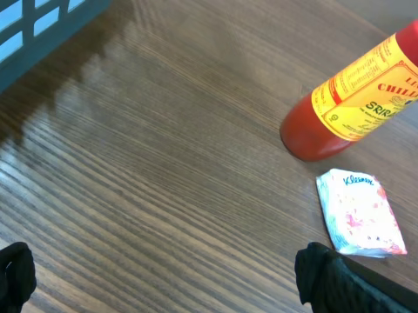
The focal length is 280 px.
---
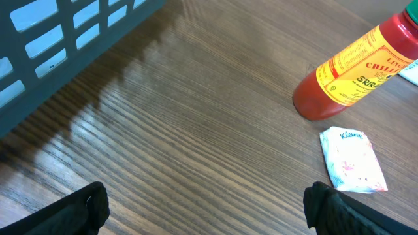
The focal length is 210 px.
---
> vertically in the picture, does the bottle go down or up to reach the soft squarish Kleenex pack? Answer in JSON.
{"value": "down"}
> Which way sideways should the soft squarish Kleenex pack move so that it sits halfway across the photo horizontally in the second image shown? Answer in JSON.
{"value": "left"}
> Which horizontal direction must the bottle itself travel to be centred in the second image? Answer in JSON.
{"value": "left"}
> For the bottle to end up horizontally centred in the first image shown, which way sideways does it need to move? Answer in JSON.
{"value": "left"}
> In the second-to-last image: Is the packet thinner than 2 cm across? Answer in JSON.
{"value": false}
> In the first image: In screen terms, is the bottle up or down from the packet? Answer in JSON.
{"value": "up"}
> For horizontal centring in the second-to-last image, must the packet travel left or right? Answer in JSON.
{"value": "left"}
